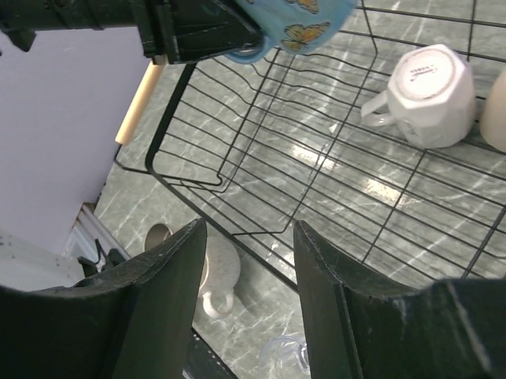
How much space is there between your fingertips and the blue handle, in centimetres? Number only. 20.4
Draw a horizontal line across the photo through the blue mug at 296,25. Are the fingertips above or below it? below
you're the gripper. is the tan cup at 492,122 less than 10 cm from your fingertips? no
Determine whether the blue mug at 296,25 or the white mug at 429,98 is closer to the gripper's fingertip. blue mug
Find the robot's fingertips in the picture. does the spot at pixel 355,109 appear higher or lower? higher
